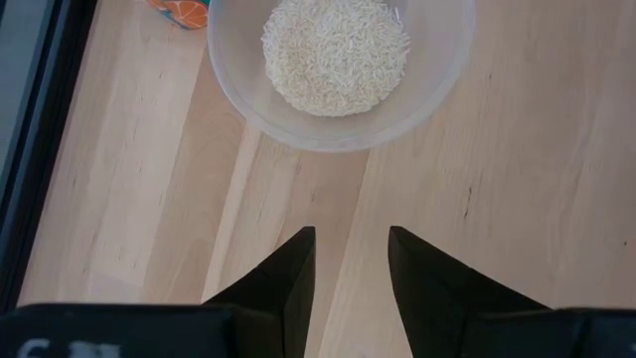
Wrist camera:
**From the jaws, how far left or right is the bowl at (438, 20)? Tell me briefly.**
For the bowl at (438, 20): 6.3 cm right.

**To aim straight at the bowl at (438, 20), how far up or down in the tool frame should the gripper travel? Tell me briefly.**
Should be 8.3 cm up.

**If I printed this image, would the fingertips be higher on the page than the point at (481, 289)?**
Yes.

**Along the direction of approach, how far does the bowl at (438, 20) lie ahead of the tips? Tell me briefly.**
About 12.7 cm along the axis.

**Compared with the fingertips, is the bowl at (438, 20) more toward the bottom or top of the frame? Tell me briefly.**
The bowl at (438, 20) is nearer the top of the frame than the fingertips.

